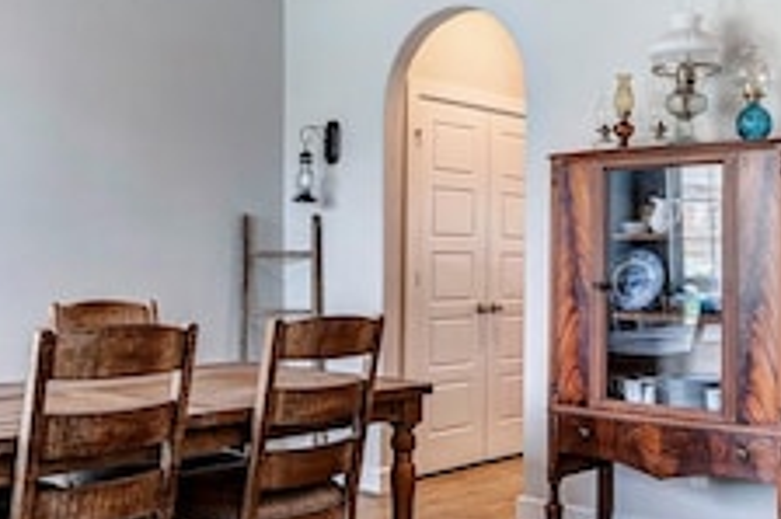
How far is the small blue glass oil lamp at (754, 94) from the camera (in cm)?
364.3
